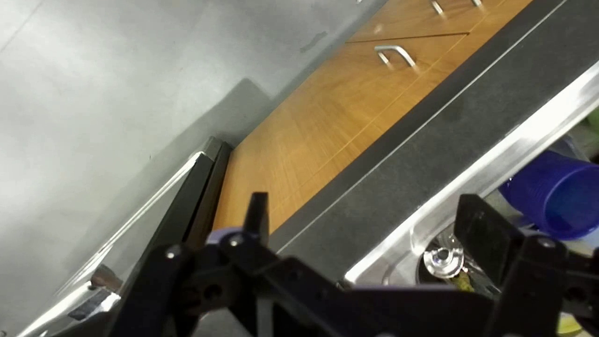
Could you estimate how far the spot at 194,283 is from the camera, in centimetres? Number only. 10.6
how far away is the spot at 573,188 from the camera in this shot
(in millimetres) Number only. 326
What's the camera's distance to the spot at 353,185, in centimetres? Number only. 27.7
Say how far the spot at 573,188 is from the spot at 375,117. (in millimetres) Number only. 208
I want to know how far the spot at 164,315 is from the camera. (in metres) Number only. 0.081
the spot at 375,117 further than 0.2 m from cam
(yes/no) yes
